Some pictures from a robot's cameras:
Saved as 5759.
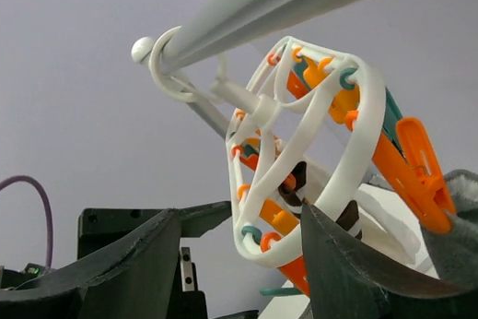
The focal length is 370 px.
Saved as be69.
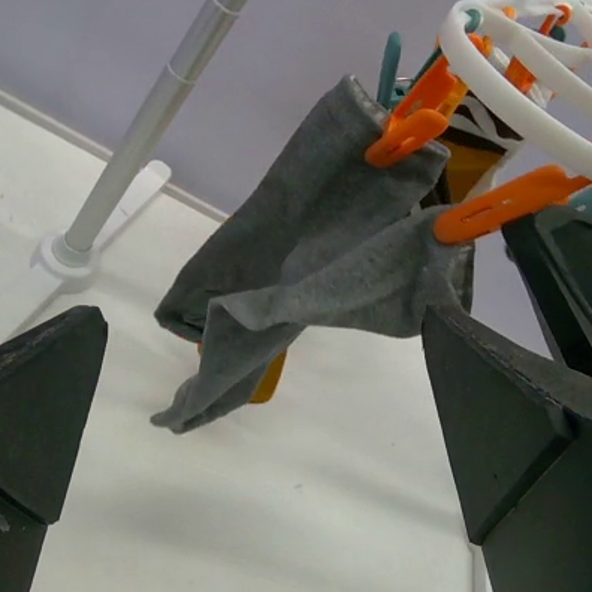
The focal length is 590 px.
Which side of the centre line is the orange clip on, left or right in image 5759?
Right.
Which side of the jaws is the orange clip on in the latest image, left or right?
Right.
